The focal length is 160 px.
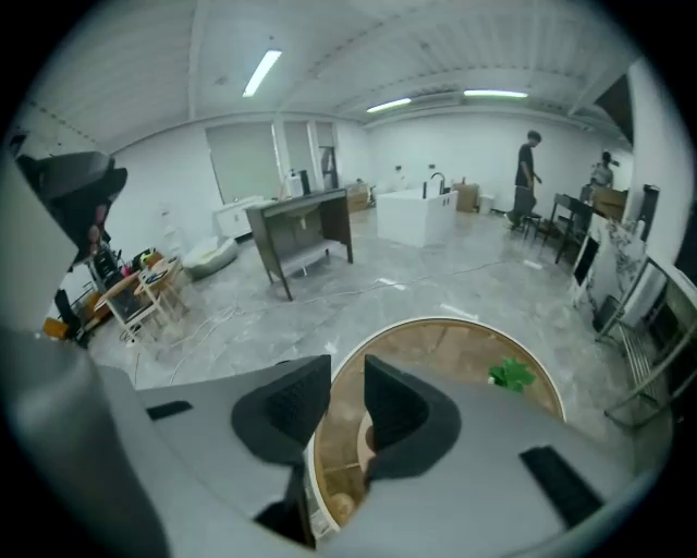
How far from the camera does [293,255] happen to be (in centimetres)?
149.6

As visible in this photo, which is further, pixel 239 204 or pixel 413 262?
pixel 239 204

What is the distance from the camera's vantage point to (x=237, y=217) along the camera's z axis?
2.660 m

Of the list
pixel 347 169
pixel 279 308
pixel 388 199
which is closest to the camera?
pixel 279 308

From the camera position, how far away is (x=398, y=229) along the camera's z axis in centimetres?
191.3

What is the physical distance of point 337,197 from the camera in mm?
1360

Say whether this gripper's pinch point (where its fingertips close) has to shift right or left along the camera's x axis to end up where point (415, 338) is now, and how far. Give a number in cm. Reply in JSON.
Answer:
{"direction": "right", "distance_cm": 21.2}

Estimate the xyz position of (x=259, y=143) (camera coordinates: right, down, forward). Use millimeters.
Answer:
(-1875, -2848, 2696)

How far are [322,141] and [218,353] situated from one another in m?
4.959

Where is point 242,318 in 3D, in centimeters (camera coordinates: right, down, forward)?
(-82.0, 33.7, 113.5)

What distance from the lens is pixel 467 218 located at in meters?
2.683

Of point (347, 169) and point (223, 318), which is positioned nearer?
point (223, 318)

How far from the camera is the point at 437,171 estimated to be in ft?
11.511

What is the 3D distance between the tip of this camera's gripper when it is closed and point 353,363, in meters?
0.318

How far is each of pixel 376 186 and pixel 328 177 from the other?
1.465 meters

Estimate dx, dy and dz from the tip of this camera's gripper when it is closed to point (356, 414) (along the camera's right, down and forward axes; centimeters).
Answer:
(4.5, 50.4, 43.4)

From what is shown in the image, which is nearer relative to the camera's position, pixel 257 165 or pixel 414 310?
pixel 414 310

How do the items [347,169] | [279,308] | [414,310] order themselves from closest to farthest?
[414,310]
[279,308]
[347,169]

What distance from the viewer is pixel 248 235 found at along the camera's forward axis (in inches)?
125.71

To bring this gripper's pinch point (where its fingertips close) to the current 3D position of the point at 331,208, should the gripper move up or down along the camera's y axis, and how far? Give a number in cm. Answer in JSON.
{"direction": "up", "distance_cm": 68.7}

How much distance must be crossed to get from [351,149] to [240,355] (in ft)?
17.492

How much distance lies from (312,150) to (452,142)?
3.462 m

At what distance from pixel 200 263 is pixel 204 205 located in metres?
1.491

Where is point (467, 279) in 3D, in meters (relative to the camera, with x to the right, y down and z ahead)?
(1.015, 0.031, 1.197)

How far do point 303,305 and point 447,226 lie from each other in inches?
86.96

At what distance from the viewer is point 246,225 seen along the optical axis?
2.822 metres

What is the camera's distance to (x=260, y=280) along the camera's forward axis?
1.587 metres
